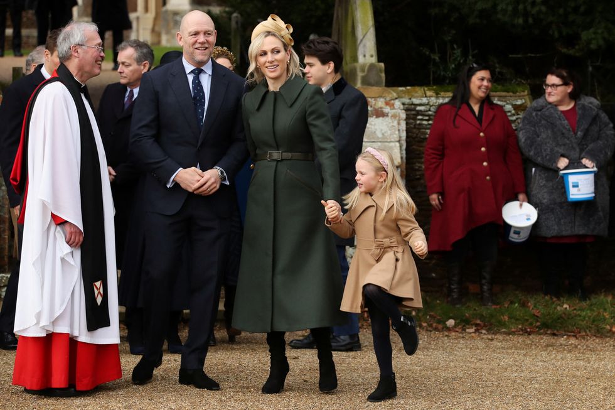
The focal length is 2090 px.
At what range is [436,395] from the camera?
11117 mm

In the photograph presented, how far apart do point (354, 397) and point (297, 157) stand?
1.32 m

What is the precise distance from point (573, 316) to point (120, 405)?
6.64 metres

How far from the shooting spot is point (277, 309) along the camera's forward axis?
1093cm

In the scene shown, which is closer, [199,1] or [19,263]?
[19,263]

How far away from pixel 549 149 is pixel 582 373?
4457mm

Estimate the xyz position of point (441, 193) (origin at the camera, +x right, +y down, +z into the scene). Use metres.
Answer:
(1.09, -0.09, 17.08)

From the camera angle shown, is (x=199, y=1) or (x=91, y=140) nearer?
(x=91, y=140)

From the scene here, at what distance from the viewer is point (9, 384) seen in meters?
11.4

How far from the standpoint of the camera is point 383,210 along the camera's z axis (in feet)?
36.2

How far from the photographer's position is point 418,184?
60.1 ft

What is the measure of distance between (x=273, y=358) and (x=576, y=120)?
6614 mm

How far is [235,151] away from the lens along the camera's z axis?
38.1 ft

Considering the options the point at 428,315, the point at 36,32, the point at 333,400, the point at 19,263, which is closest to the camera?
the point at 333,400

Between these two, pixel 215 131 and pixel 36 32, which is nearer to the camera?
pixel 215 131

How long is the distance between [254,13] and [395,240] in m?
14.4

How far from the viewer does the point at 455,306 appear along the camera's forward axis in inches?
666

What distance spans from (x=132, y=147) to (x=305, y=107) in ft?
3.39

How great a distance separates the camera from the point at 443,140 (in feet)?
55.9

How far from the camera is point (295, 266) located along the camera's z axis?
11.0m

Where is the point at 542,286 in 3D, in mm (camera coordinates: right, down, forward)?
(2031, 705, 18094)

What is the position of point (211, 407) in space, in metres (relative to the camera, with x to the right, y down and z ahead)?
(-0.47, 0.99, 10.24)

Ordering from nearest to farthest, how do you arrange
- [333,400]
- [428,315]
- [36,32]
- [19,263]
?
[333,400] < [19,263] < [428,315] < [36,32]
